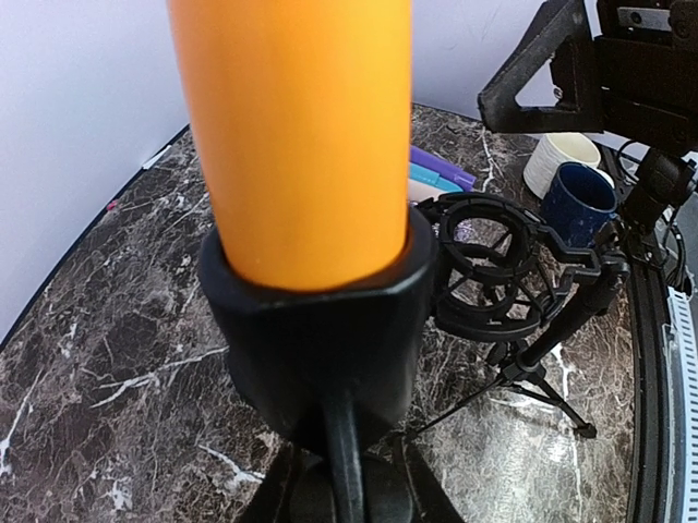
| the spot at pixel <109, 434> observed depth | 28.0 cm |
| the spot at pixel <165, 202> / the spot at pixel <528, 412> distance | 49.6 cm |
| true distance the spot at pixel <459, 55> to the spot at pixel <109, 434> | 76.1 cm |
| real distance the spot at pixel <630, 482> to the spot at pixel <77, 497> | 53.2 cm |
| deeper of the spot at pixel <20, 359> and the spot at pixel <459, 55> | the spot at pixel <459, 55> |
